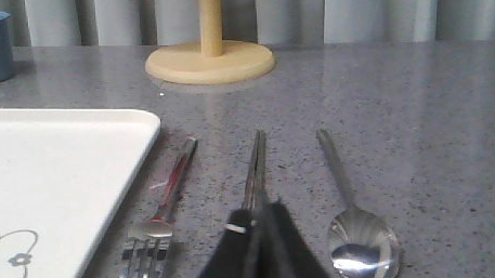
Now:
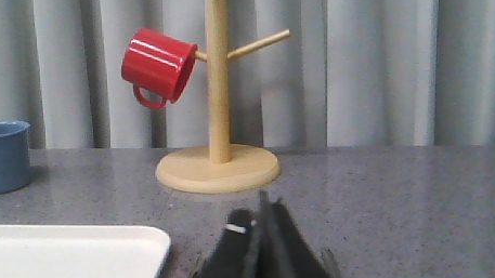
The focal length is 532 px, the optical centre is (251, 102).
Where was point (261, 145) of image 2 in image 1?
[255, 41]
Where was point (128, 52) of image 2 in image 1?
out of view
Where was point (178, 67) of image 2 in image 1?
out of view
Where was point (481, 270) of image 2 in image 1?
[482, 147]
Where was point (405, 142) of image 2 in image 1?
[405, 38]
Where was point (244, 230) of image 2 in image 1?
on the gripper
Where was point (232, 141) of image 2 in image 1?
[225, 36]
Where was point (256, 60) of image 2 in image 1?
out of view
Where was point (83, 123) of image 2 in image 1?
[68, 19]
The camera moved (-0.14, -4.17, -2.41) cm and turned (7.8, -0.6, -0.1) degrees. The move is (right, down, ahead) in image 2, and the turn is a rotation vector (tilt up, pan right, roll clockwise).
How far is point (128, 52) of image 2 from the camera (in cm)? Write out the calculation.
Match in image 1: out of view, so can't triangulate
Depth by eye ≈ 59.7 cm
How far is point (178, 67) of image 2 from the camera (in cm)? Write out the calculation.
Match in image 1: out of view, so can't triangulate
Depth by eye ≈ 59.1 cm
